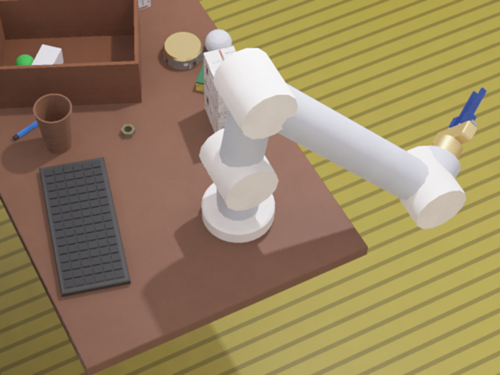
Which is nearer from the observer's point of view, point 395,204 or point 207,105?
point 207,105

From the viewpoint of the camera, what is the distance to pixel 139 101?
102.04 inches

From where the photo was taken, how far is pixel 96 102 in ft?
8.487

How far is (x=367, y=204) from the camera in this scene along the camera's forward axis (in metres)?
3.409

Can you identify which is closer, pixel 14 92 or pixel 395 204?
pixel 14 92

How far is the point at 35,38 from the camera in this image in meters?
2.697

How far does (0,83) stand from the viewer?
2520 mm

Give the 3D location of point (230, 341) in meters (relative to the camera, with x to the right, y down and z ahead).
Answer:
(-0.050, 0.389, 3.147)

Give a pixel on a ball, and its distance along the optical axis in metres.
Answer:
[218,40], 2.634 metres

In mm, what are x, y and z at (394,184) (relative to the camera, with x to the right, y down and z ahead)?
(268, -5, 2303)

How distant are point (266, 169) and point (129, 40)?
1.978ft

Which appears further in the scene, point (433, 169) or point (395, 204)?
point (395, 204)

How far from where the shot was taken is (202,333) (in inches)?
124.43

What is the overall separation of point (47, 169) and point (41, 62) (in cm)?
26.3

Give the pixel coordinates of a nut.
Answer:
[128,128]

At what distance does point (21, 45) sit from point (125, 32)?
22.5cm

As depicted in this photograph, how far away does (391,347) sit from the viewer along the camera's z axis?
3143 millimetres

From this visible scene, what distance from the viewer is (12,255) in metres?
3.293

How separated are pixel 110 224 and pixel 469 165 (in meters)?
1.420
